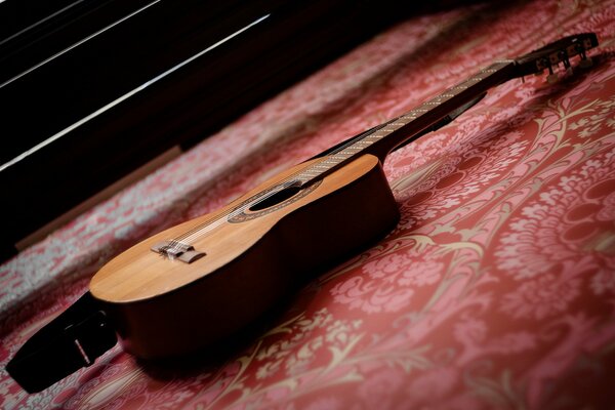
> For this image, determine the depth of the guitar strap @ 63,345. (in centimetres) Return JSON.
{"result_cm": 107.5}
> Determine whether the fretboard @ 410,122 is located at a distance greater than 170 centimetres from the camera. Return JSON.
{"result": false}
> Say the depth of the acoustic guitar @ 282,230. (in centimetres) Return JSON.
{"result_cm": 107.1}
> Based on this photo, what's the distance between the guitar bridge @ 177,251 and the guitar strap @ 63,345 (centimetres)? Return JSON.
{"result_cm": 20.0}
> Estimate the distance that separates the fretboard @ 410,122 and the guitar string @ 293,176. (in centimetres) Return JSON.
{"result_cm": 19.8}
